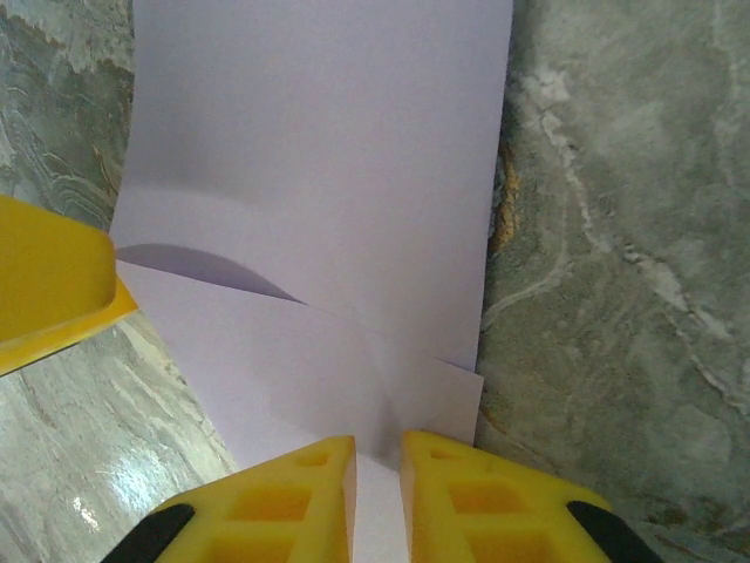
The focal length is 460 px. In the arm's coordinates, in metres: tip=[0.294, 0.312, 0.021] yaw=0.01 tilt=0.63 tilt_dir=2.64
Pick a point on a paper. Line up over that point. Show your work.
Paper: at (313, 140)
Spot straight below the gripper: (390, 448)
Gap right in the picture ≈ -0.015 m
Gap up in the picture ≈ 0.064 m
Picture right, in the arm's axes = (cos(yaw), sin(yaw)) = (cos(0.01), sin(0.01)) = (1.000, 0.010)
Picture up, in the arm's axes = (-sin(yaw), cos(yaw)) = (-0.010, 1.000)
Move = gap right × picture right + gap up × picture up = -0.015 × (1.000, 0.010) + 0.064 × (-0.010, 1.000) = (-0.016, 0.064) m
New position = tip + move = (0.294, 0.312) + (-0.016, 0.064) = (0.278, 0.376) m
Length of the move = √((-0.016)² + 0.064²) = 0.066 m
Already lined up (within 0.02 m)? 0.066 ≥ 0.02, so no
